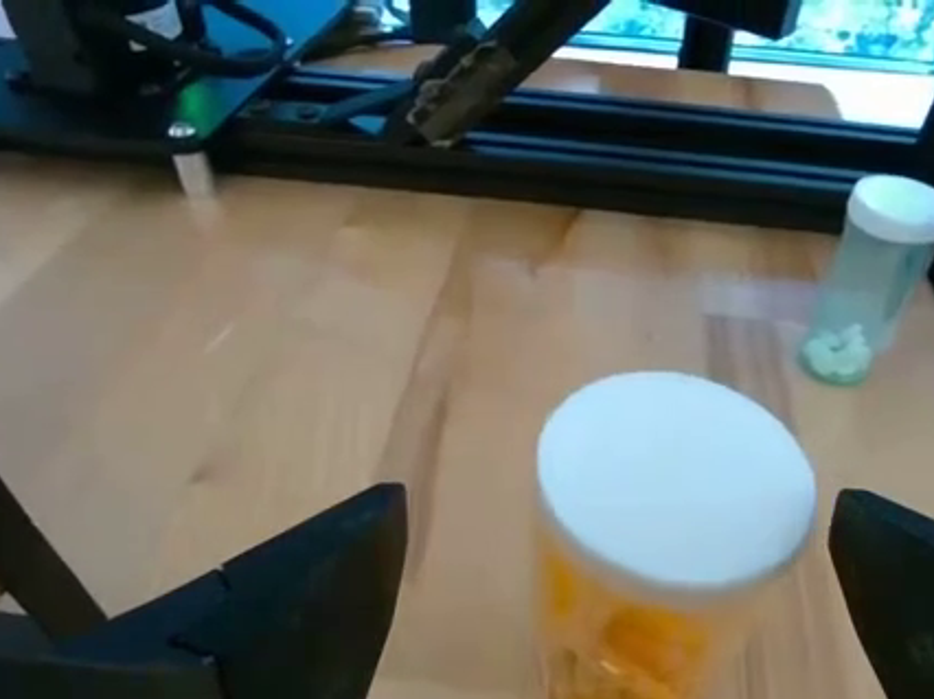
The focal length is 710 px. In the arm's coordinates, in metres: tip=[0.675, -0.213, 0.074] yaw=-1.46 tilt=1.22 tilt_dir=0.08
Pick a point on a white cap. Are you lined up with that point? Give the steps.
White cap: pixel (676, 476)
Spot straight below the gripper: (622, 524)
Error right in the image ≈ 0.009 m
Error up in the image ≈ 0.008 m
Image right, in the arm's axes = (cos(yaw), sin(yaw)) = (cos(-1.46), sin(-1.46)) = (0.111, -0.994)
Image up, in the arm's axes = (-sin(yaw), cos(yaw)) = (0.994, 0.111)
Move = error right * image right + error up * image up = 0.009 * (0.111, -0.994) + 0.008 * (0.994, 0.111) = (0.009, -0.008) m
Target = tip + move = (0.675, -0.213) + (0.009, -0.008) = (0.684, -0.221) m
Length of the move = sqrt(0.009^2 + (-0.008)^2) = 0.012 m
Lined up (within 0.02 m)? 0.012 < 0.02, so yes
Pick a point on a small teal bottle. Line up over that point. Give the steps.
Small teal bottle: pixel (869, 277)
Spot straight below the gripper: (622, 524)
Error right in the image ≈ 0.082 m
Error up in the image ≈ 0.109 m
Image right, in the arm's axes = (cos(yaw), sin(yaw)) = (cos(-1.46), sin(-1.46)) = (0.111, -0.994)
Image up, in the arm's axes = (-sin(yaw), cos(yaw)) = (0.994, 0.111)
Move = error right * image right + error up * image up = 0.082 * (0.111, -0.994) + 0.109 * (0.994, 0.111) = (0.117, -0.069) m
Target = tip + move = (0.675, -0.213) + (0.117, -0.069) = (0.792, -0.282) m
Length of the move = sqrt(0.117^2 + (-0.069)^2) = 0.136 m
Lined up before the move (within 0.02 m)? 0.136 >= 0.02, so no
